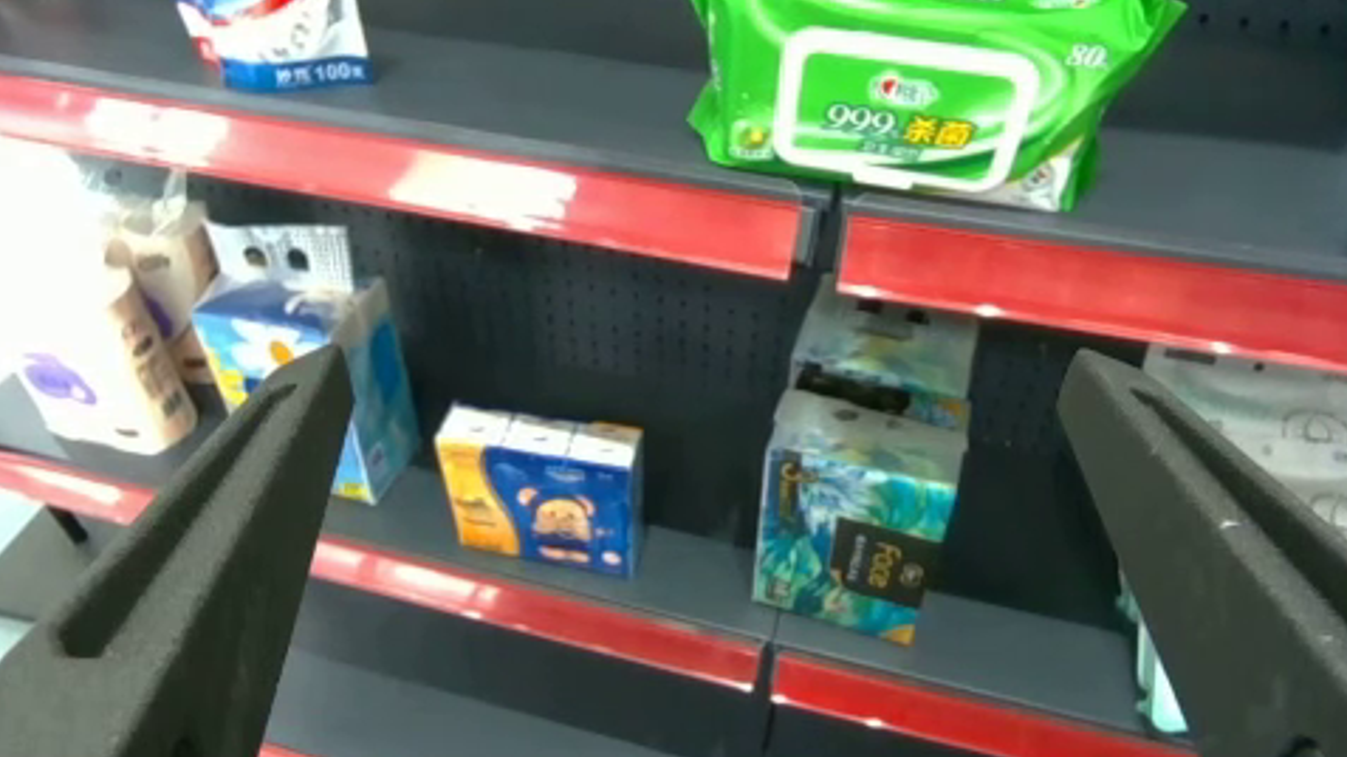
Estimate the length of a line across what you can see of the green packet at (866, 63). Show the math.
Physical size ≈ 18.8 cm
Endpoints: (711, 49), (1118, 88)
Apparent size = √((1118 - 711)² + (88 - 49)²) = 409 px
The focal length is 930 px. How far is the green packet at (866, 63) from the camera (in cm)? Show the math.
Distance from the camera = focal length · physical size / apparent size = 930 · 18.8 / 409 = 42.7 cm
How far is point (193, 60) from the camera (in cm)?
58.6
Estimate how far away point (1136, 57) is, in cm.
41.0
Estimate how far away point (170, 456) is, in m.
0.86
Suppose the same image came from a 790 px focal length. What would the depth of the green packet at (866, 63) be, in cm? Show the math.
Distance from the camera = focal length · physical size / apparent size = 790 · 18.8 / 409 = 36.3 cm
